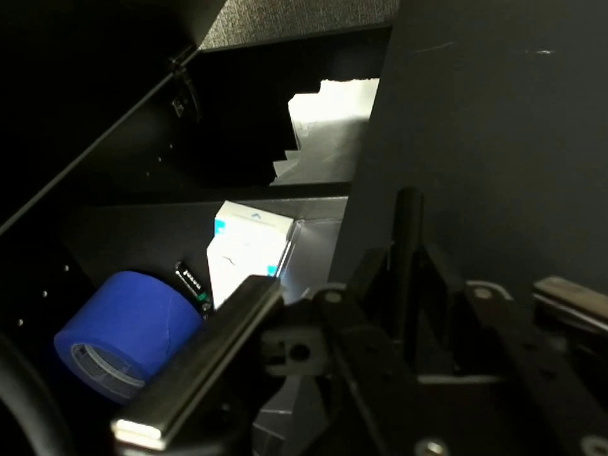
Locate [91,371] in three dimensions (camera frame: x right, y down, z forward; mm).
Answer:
(-199, 135, 444)

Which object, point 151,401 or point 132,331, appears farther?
point 132,331

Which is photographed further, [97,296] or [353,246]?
[97,296]

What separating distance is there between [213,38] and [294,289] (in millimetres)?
609

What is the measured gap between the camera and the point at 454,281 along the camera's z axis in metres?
0.136

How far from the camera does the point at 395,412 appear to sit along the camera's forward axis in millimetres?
75

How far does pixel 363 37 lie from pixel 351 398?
59.5 centimetres

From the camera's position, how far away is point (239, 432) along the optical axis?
87 millimetres

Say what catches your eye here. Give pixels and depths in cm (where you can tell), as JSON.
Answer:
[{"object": "blue tape roll", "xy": [129, 330], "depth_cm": 39.8}, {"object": "slim dark handle", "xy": [408, 216]}, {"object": "white carton", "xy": [249, 249], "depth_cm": 34.0}]

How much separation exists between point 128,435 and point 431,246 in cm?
11.6

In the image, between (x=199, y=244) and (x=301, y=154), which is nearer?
(x=199, y=244)

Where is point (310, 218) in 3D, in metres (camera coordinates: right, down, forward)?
(0.005, -0.007, 0.342)

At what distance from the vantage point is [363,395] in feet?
0.271

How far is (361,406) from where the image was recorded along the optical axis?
0.084 m

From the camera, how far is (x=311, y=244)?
342 millimetres

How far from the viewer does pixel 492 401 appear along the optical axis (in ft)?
0.290

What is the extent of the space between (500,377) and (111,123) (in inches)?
20.58

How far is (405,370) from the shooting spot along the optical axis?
0.089m
